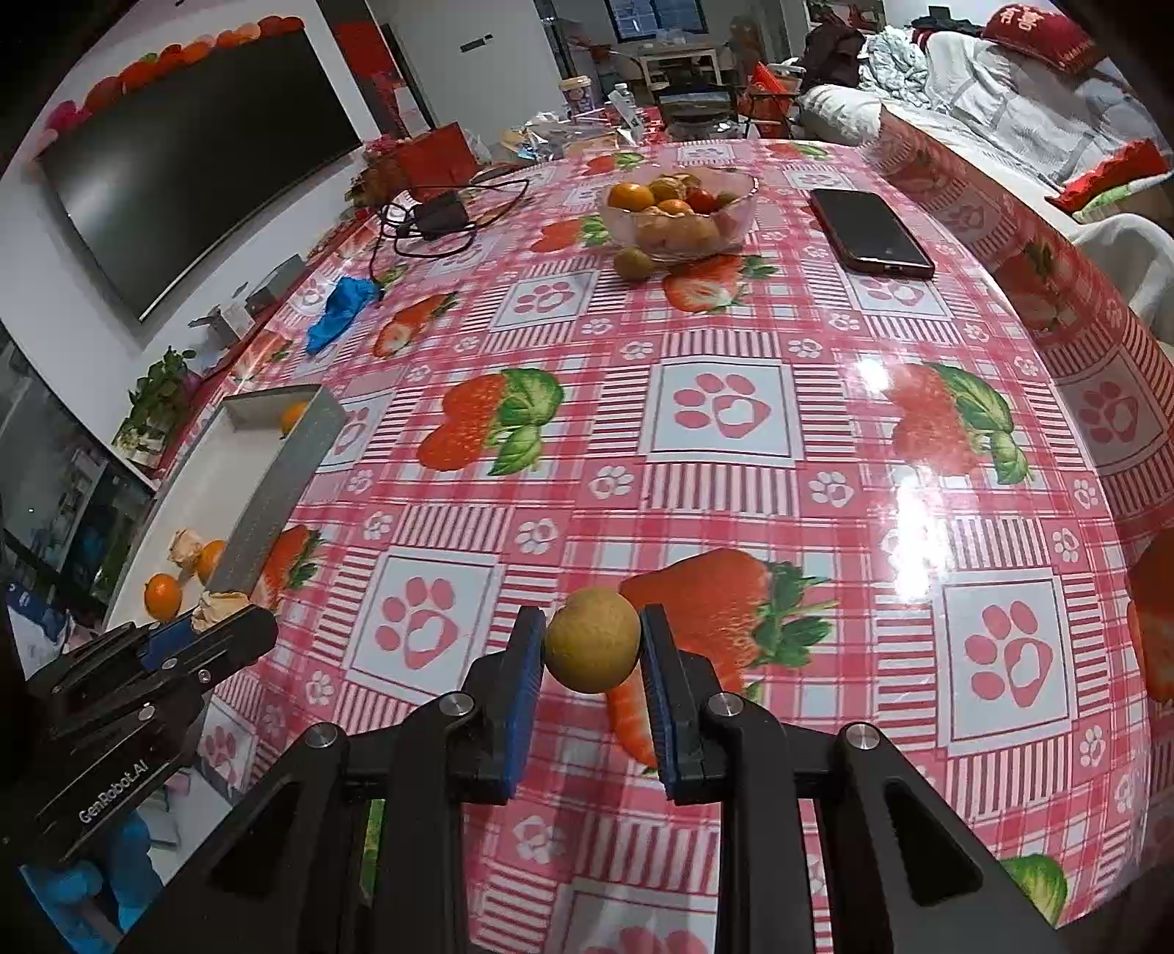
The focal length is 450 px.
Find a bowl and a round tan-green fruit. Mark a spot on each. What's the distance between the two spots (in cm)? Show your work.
Bowl: pixel (679, 208), depth ≈ 28.1 cm
Round tan-green fruit: pixel (593, 639), depth ≈ 9.8 cm
Gap in the image plane ≈ 25.6 cm
Depth gap = 28.1 − 9.8 = 18.3 cm
Straight-line distance = √(gap in the image plane² + depth gap²) = √(25.6² + 18.3²) = 31.5 cm
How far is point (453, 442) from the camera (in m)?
0.245
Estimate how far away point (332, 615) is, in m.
0.201
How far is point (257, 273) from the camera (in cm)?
155.1
